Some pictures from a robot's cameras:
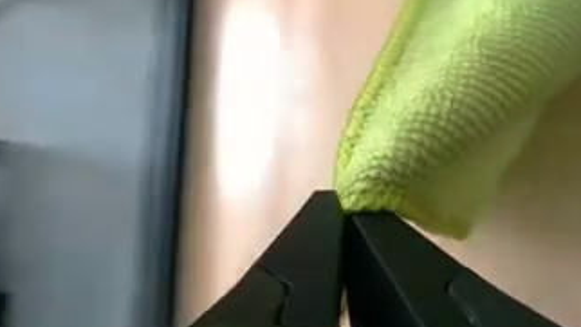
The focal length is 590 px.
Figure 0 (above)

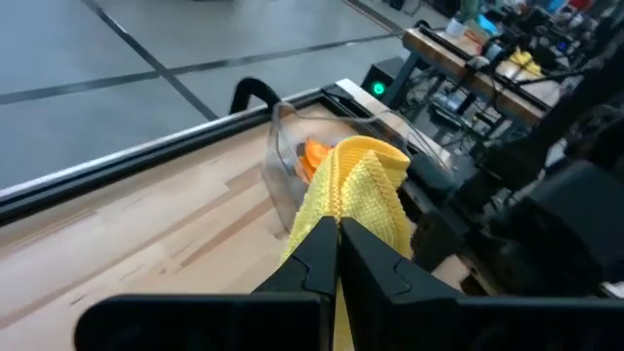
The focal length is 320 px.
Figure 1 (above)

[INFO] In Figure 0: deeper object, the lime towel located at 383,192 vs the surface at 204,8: the surface at 204,8
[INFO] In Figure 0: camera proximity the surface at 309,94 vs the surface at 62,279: the surface at 309,94
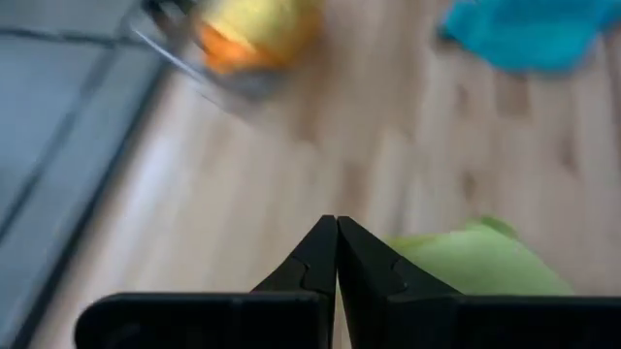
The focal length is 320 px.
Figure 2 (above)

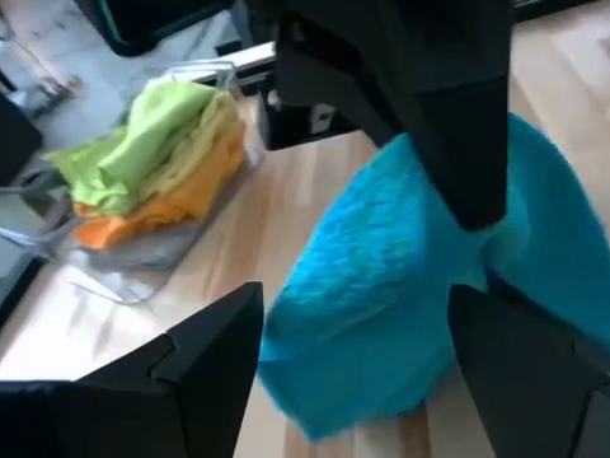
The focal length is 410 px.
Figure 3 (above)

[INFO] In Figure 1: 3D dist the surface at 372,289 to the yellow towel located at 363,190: 7 cm
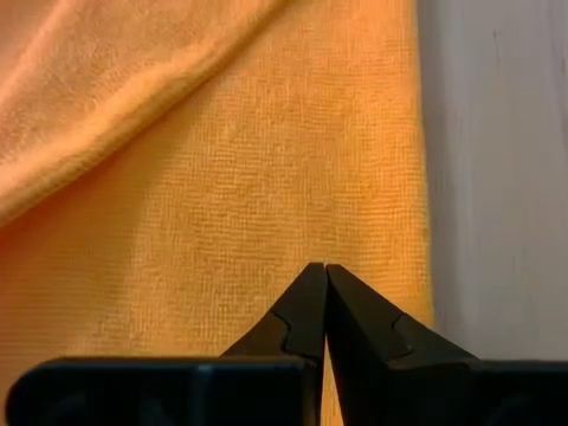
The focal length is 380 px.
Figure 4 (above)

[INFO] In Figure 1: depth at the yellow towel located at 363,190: 13 cm
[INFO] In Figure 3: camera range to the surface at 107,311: 40 cm
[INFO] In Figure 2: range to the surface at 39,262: 149 cm
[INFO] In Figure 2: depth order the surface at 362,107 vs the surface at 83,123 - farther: the surface at 83,123
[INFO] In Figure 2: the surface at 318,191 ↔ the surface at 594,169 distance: 32 cm
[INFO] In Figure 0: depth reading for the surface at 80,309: 219 cm
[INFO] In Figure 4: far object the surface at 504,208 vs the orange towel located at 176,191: the surface at 504,208
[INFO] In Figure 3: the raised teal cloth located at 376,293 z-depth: 9 cm
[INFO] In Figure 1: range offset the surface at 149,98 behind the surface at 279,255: 140 cm
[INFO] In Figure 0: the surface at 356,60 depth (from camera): 33 cm
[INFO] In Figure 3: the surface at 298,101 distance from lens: 14 cm
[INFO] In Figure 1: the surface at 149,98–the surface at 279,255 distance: 175 cm
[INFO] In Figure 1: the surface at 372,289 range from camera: 7 cm
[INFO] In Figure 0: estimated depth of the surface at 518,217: 26 cm
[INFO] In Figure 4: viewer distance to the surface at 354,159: 14 cm
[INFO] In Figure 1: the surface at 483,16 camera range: 176 cm
